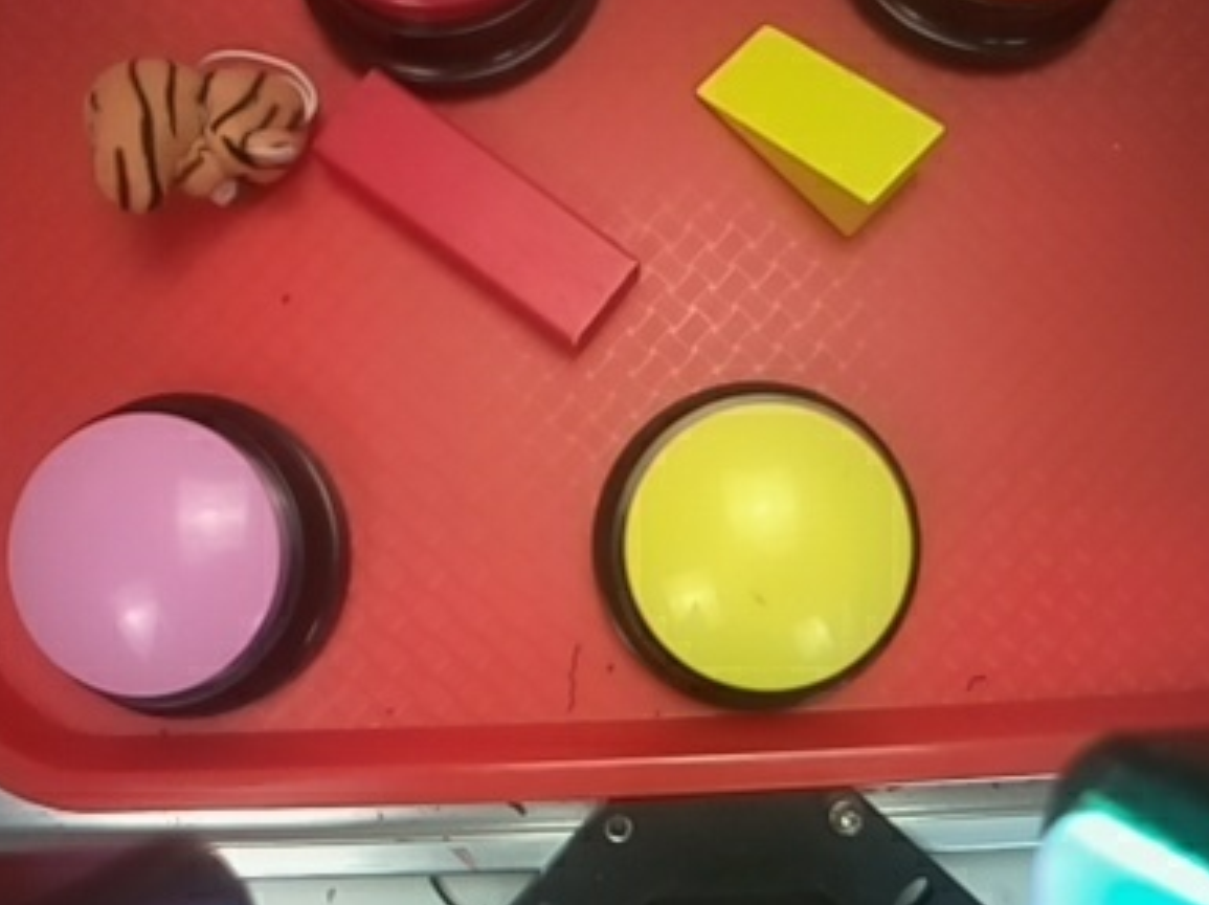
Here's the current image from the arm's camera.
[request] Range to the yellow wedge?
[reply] Approximately 0.277 meters.
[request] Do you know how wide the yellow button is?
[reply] Approximately 0.079 meters.
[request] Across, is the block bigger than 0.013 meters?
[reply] Yes.
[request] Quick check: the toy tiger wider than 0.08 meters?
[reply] No.
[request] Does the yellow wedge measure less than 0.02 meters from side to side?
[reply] No.
